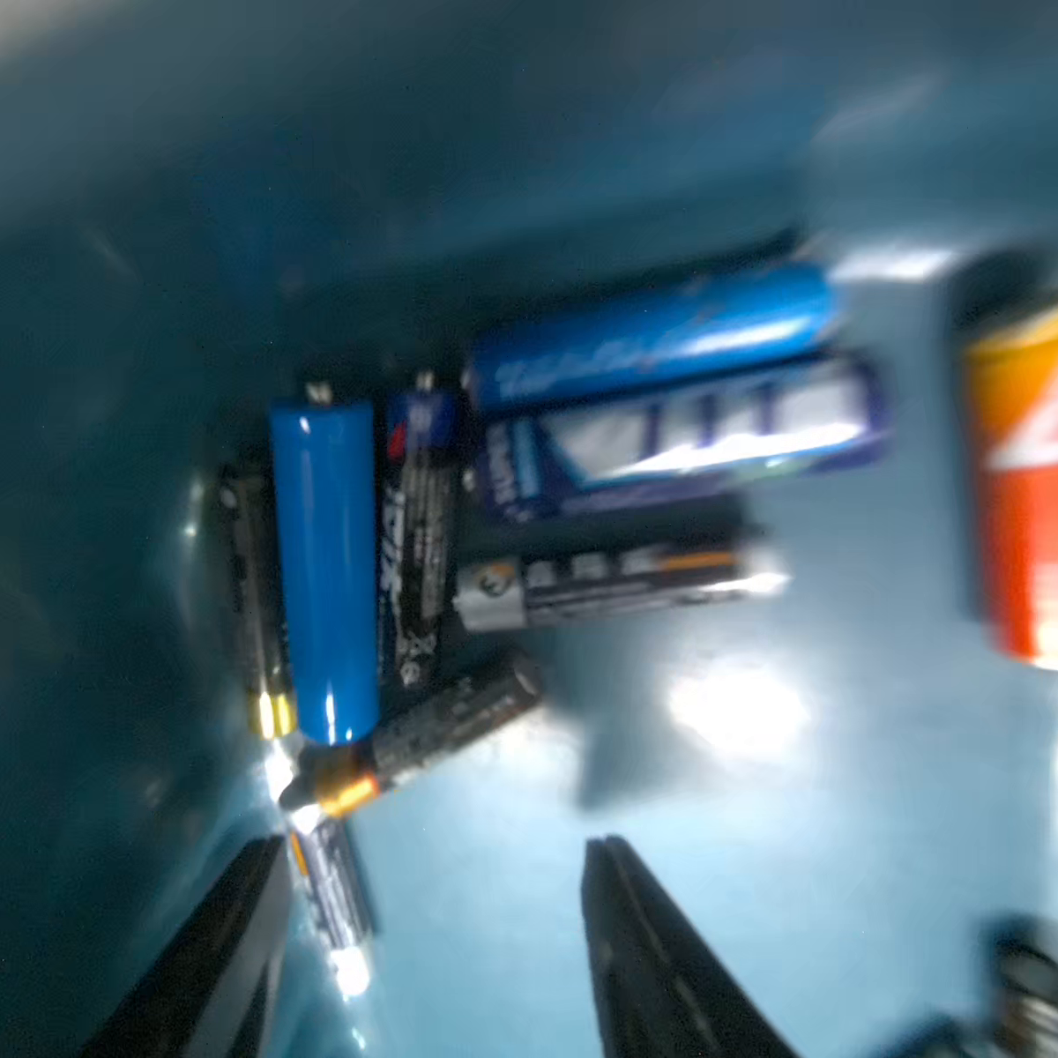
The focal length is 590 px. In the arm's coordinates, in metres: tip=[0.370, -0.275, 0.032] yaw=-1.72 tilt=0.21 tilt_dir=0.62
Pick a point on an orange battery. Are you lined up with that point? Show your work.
Orange battery: pixel (1039, 402)
Spot straight below the gripper: (459, 809)
Error right in the image ≈ 0.069 m
Error up in the image ≈ 0.069 m
Image right, in the arm's axes = (cos(yaw), sin(yaw)) = (cos(-1.72), sin(-1.72)) = (-0.149, -0.989)
Image up, in the arm's axes = (-sin(yaw), cos(yaw)) = (0.989, -0.149)
Move = error right · image right + error up · image up = 0.069 · (-0.149, -0.989) + 0.069 · (0.989, -0.149) = (0.058, -0.079) m
Goal = tip + move = (0.370, -0.275) + (0.058, -0.079) = (0.428, -0.354) m
Distance to move = √(0.058² + (-0.079)²) = 0.098 m
Lined up (within 0.02 m)? 0.098 ≥ 0.02, so no
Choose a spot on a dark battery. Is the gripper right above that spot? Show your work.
Dark battery: pixel (421, 457)
Spot straight below the gripper: (459, 809)
Error right in the image ≈ -0.003 m
Error up in the image ≈ 0.061 m
Image right, in the arm's axes = (cos(yaw), sin(yaw)) = (cos(-1.72), sin(-1.72)) = (-0.149, -0.989)
Image up, in the arm's axes = (-sin(yaw), cos(yaw)) = (0.989, -0.149)
Move = error right · image right + error up · image up = -0.003 · (-0.149, -0.989) + 0.061 · (0.989, -0.149) = (0.061, -0.006) m
Goal = tip + move = (0.370, -0.275) + (0.061, -0.006) = (0.431, -0.281) m
Distance to move = √(0.061² + (-0.006)²) = 0.061 m
Lined up (within 0.02 m)? 0.061 ≥ 0.02, so no
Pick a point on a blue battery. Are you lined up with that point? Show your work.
Blue battery: pixel (322, 438)
Spot straight below the gripper: (459, 809)
Error right in the image ≈ -0.016 m
Error up in the image ≈ 0.064 m
Image right, in the arm's axes = (cos(yaw), sin(yaw)) = (cos(-1.72), sin(-1.72)) = (-0.149, -0.989)
Image up, in the arm's axes = (-sin(yaw), cos(yaw)) = (0.989, -0.149)
Move = error right · image right + error up · image up = -0.016 · (-0.149, -0.989) + 0.064 · (0.989, -0.149) = (0.066, 0.006) m
Goal = tip + move = (0.370, -0.275) + (0.066, 0.006) = (0.436, -0.269) m
Distance to move = √(0.066² + 0.006²) = 0.066 m
Lined up (within 0.02 m)? 0.066 ≥ 0.02, so no
